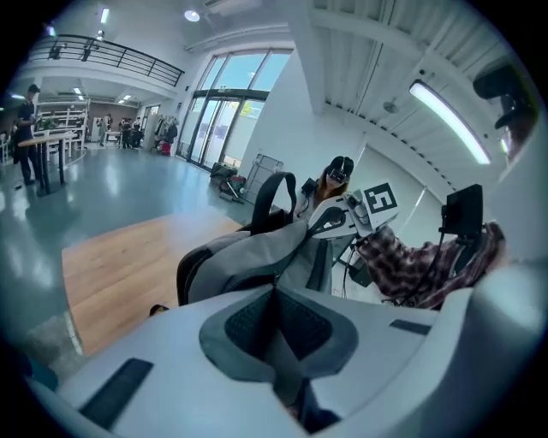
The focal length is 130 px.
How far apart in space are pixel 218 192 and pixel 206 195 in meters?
0.342

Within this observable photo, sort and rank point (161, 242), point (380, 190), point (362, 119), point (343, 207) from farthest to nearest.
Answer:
point (362, 119) > point (161, 242) > point (343, 207) > point (380, 190)

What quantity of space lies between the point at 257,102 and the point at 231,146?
148.0cm

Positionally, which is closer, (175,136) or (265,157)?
(265,157)

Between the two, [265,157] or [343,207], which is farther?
[265,157]

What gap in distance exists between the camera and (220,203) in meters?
2.564

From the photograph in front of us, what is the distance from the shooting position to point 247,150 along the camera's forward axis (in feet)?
9.753

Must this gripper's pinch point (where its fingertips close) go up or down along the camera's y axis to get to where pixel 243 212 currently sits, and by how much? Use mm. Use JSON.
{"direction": "up", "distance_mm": 236}

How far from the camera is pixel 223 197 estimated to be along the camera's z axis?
2.739m

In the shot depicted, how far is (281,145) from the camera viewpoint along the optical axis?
266.7cm

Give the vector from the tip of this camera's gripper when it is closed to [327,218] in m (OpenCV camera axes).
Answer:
(0.126, -0.061, 0.189)

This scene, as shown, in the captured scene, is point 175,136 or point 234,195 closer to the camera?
point 234,195

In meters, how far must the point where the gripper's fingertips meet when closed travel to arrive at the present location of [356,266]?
3.212

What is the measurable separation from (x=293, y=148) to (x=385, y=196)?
9.443ft

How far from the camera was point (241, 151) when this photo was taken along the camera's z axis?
3.360m

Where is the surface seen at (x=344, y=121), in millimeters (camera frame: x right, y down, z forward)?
(1503, -2085, 2083)

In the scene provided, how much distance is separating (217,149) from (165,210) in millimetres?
2769

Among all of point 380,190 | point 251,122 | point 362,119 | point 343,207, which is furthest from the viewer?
point 251,122

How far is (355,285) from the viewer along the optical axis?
7.524 feet

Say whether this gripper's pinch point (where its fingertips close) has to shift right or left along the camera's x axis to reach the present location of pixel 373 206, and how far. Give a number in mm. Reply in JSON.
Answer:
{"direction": "right", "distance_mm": 189}

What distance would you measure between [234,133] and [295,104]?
6.328 feet

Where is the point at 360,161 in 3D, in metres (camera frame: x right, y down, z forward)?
(1.885, -1.306, 2.319)

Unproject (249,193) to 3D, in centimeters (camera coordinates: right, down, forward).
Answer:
(-53.5, -65.9, 296.8)

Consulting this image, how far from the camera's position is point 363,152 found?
7.362 ft

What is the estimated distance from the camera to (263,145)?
2.807 m

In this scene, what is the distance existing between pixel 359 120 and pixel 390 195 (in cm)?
309.9

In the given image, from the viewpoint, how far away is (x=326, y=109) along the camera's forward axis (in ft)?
6.977
